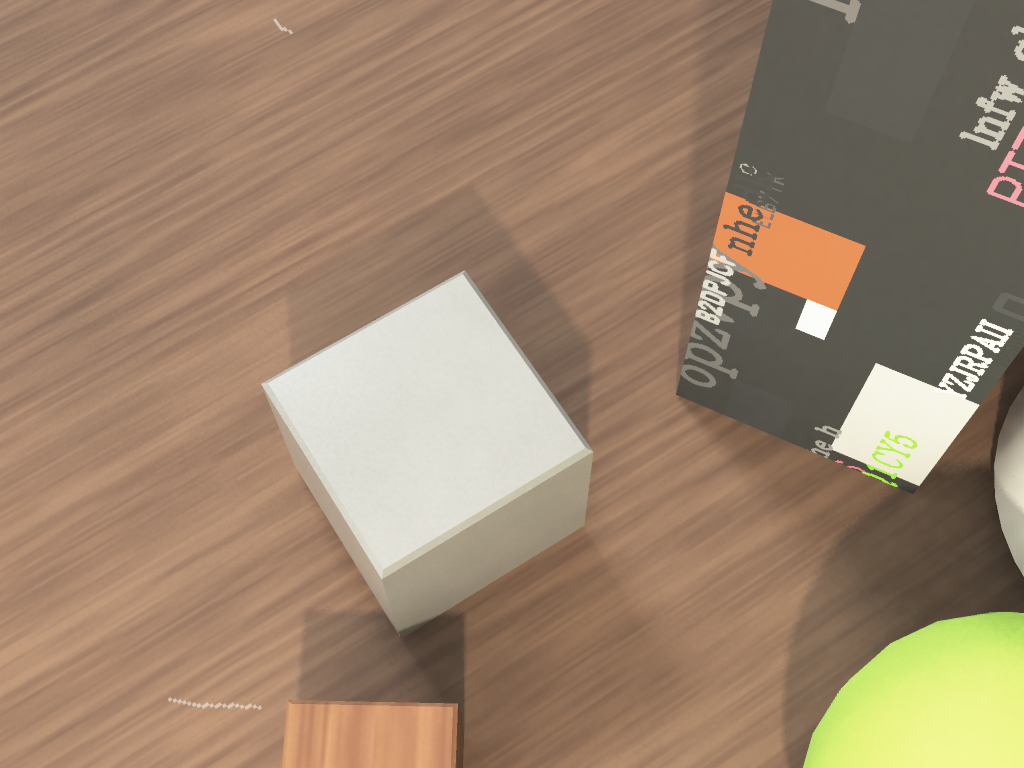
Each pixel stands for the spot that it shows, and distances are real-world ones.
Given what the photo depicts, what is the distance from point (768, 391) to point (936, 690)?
8.4cm

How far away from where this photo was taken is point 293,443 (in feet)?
0.924

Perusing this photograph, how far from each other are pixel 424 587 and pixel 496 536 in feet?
0.057

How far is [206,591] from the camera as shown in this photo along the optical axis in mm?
305

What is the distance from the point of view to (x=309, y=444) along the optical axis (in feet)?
0.882

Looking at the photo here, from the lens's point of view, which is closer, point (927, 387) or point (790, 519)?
point (927, 387)

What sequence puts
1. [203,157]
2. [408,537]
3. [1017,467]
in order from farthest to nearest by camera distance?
[203,157], [1017,467], [408,537]

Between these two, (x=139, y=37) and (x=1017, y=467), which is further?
(x=139, y=37)

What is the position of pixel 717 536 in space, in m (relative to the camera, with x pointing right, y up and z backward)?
(0.045, -0.033, -0.310)

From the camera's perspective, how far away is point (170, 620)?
0.303 metres

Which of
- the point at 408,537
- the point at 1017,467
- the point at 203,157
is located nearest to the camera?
the point at 408,537

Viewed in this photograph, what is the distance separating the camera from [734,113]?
355 mm

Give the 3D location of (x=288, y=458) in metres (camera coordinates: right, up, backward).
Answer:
(-0.050, -0.017, -0.318)

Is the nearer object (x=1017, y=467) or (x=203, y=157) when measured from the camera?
(x=1017, y=467)

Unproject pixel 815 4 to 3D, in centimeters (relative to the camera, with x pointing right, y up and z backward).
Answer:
(4.2, 5.2, -19.4)

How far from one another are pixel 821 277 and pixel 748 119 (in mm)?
42

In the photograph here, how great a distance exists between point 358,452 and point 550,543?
0.188ft

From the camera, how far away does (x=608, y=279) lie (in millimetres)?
336

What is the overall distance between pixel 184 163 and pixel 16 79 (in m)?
0.052

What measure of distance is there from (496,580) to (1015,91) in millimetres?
158

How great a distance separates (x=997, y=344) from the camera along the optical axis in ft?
0.809

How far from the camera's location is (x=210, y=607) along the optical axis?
0.997ft

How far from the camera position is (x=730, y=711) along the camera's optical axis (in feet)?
0.965
